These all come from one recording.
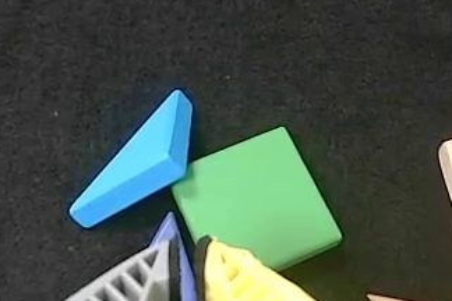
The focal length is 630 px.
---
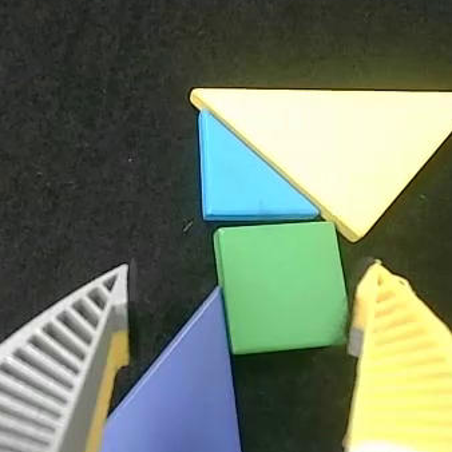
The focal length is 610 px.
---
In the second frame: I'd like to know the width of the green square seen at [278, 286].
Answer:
35 mm
